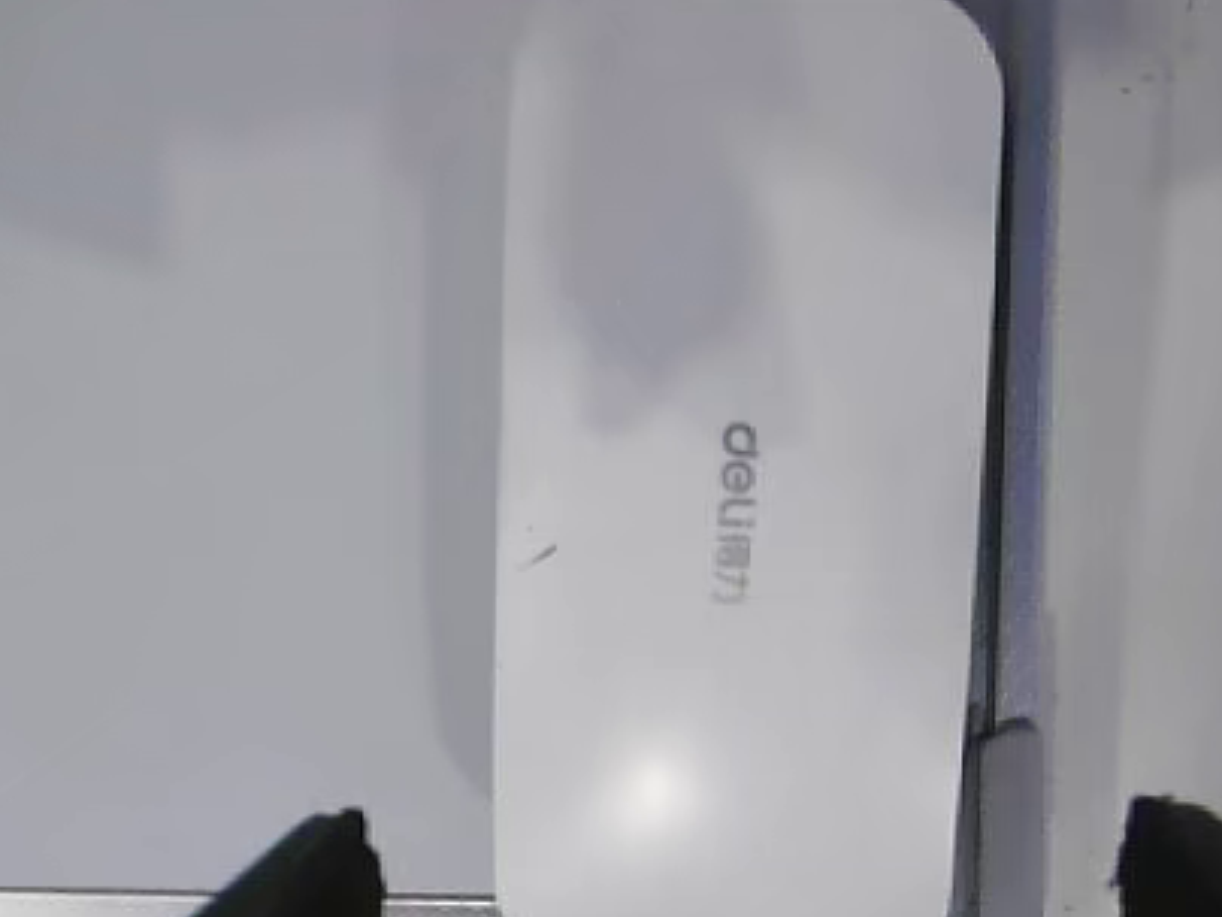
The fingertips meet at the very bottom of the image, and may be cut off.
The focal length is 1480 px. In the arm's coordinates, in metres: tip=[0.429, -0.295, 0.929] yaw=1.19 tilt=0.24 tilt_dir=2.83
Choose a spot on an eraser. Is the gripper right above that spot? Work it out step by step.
Eraser: pixel (745, 479)
Spot straight below the gripper: (741, 689)
Gap right in the picture ~ 0.000 m
Gap up in the picture ~ 0.026 m
Picture right, in the arm's axes = (cos(yaw), sin(yaw)) = (cos(1.19), sin(1.19)) = (0.372, 0.928)
Picture up, in the arm's axes = (-sin(yaw), cos(yaw)) = (-0.928, 0.372)
Move = gap right * picture right + gap up * picture up = 0.000 * (0.372, 0.928) + 0.026 * (-0.928, 0.372) = (-0.024, 0.010) m
New position = tip + move = (0.429, -0.295) + (-0.024, 0.010) = (0.405, -0.285) m
Length of the move = sqrt((-0.024)**2 + 0.010**2) = 0.026 m
Lined up (within 0.02 m)? 0.026 >= 0.02, so no
